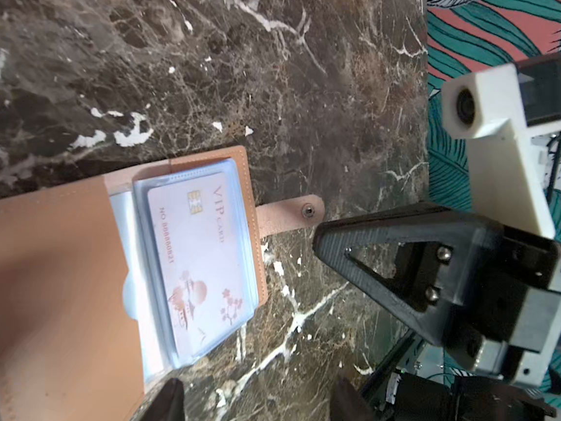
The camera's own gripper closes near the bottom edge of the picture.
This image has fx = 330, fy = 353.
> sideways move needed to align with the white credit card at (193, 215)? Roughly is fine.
Left by 31 mm
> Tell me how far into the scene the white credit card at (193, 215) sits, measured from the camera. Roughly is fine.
180 mm
